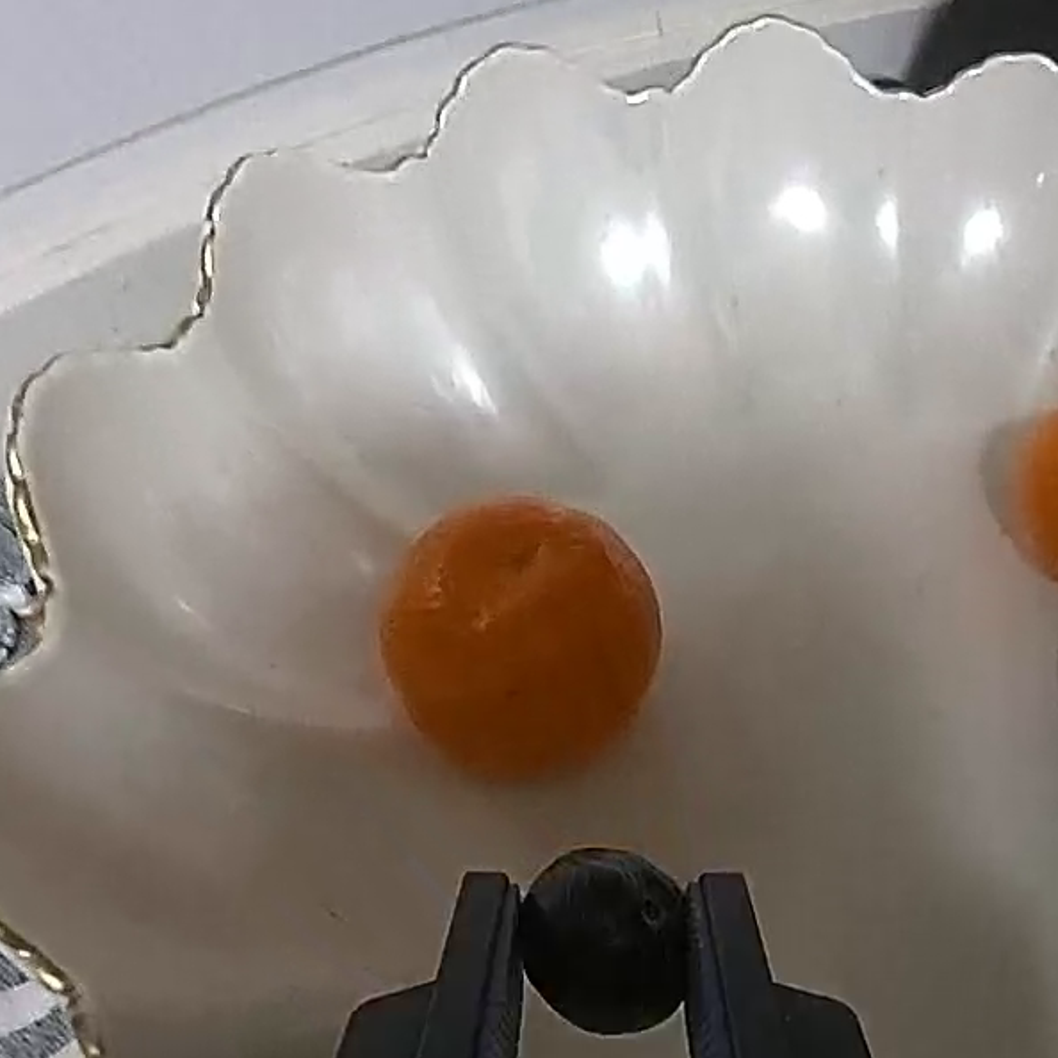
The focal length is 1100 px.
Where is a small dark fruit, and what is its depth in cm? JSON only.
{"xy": [602, 943], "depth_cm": 11.2}
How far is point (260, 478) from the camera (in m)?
0.182
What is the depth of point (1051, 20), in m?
0.242
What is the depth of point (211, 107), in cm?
22.4
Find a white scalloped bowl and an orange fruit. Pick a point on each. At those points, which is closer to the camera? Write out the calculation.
White scalloped bowl: at (791, 252), depth ~ 22.9 cm
Orange fruit: at (520, 638), depth ~ 16.1 cm
Depths: 16.1 < 22.9
Closer to the camera: orange fruit
